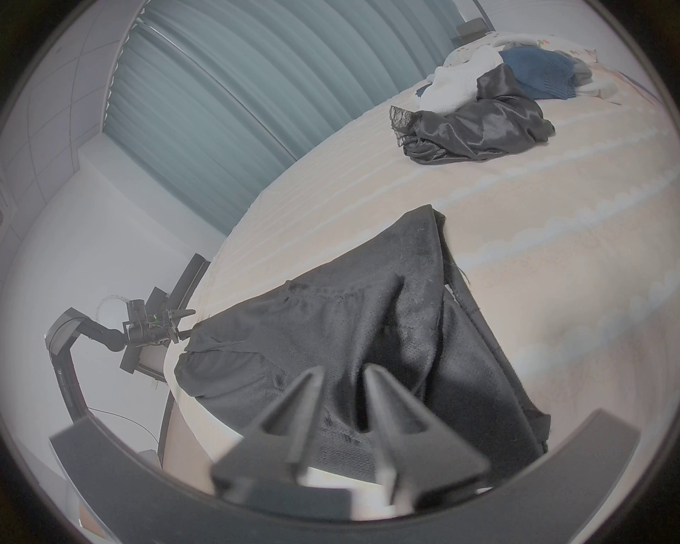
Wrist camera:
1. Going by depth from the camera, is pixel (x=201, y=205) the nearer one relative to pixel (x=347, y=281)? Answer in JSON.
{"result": false}
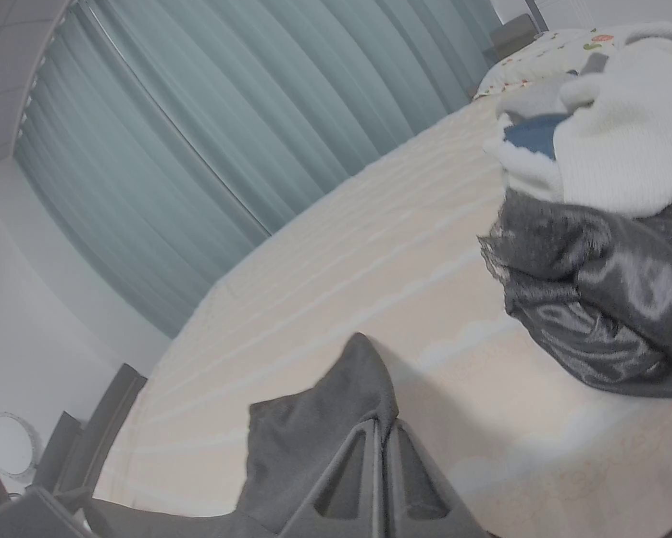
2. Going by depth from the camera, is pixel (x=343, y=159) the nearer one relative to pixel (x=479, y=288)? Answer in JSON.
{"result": false}
